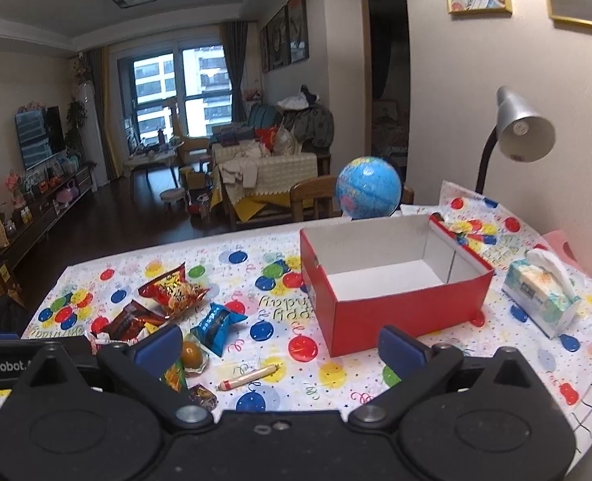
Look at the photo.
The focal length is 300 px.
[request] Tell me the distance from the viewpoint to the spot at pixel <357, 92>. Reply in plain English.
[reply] The depth at the spot at pixel <357, 92> is 210 cm.
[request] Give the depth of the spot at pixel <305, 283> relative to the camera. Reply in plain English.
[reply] Looking through the camera, the spot at pixel <305, 283> is about 56 cm away.
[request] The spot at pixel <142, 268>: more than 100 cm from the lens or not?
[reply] no
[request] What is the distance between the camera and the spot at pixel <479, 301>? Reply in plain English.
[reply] In camera coordinates, the spot at pixel <479, 301> has a depth of 43 cm.
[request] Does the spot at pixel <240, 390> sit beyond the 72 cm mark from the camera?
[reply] no
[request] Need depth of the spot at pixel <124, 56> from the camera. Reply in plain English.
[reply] The camera is separated from the spot at pixel <124, 56> by 363 cm.
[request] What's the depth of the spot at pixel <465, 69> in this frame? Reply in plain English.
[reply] The distance from the camera to the spot at pixel <465, 69> is 84 cm.
